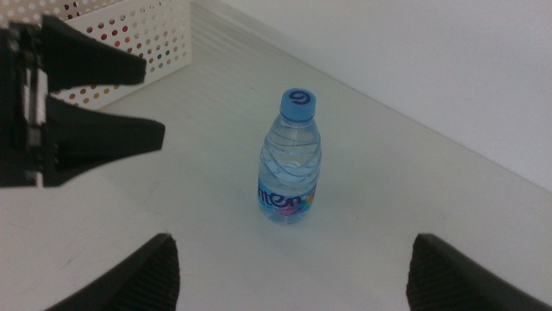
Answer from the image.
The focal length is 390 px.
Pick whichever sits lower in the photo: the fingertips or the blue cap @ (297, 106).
the fingertips
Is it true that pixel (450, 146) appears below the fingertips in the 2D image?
no
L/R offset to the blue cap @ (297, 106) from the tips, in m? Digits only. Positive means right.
+0.011
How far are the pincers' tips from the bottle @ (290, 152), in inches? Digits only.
9.6
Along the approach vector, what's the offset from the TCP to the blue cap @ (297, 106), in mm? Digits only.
223
